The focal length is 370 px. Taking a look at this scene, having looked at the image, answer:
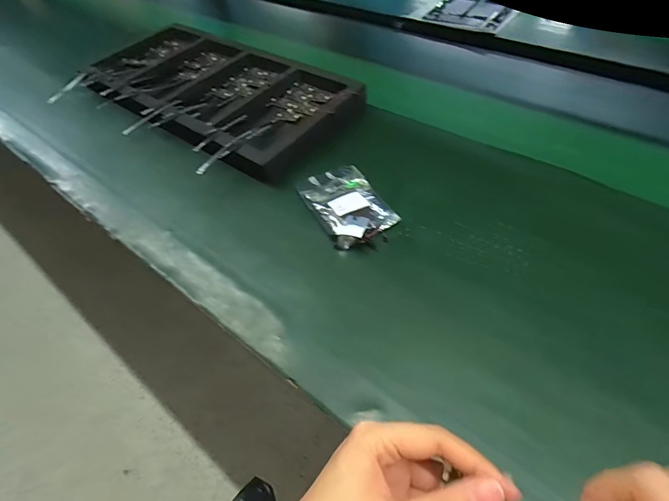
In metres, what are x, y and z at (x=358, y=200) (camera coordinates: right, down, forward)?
(0.028, -0.059, 0.438)

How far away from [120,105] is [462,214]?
0.576 meters

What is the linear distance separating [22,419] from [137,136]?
3.227 feet

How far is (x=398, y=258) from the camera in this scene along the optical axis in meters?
0.396

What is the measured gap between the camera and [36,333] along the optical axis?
3.855ft

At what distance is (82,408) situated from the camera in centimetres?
106.1

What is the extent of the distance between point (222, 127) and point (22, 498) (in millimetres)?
1048

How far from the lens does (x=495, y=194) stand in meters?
0.450

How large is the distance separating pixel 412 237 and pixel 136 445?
972mm

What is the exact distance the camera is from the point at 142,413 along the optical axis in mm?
1013

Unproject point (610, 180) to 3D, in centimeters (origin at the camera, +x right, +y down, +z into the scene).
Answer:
(64.5, -16.3, 86.7)

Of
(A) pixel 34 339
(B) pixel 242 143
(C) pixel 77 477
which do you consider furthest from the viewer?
(A) pixel 34 339

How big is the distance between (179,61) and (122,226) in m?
0.403

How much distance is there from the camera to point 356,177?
1.555ft

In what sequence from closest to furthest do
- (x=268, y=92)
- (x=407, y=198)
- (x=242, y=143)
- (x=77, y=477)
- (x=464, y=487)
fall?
(x=464, y=487) < (x=407, y=198) < (x=242, y=143) < (x=268, y=92) < (x=77, y=477)

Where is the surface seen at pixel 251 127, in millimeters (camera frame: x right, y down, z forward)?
(-122, -183, 549)

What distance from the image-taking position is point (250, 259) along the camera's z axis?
0.397 m

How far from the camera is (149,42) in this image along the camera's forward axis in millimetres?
780

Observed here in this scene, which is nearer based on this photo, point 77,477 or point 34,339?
point 77,477

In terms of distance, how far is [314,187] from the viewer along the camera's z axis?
18.41 inches

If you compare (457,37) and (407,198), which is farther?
(457,37)

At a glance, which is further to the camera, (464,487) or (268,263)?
(268,263)

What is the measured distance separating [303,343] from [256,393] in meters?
0.798
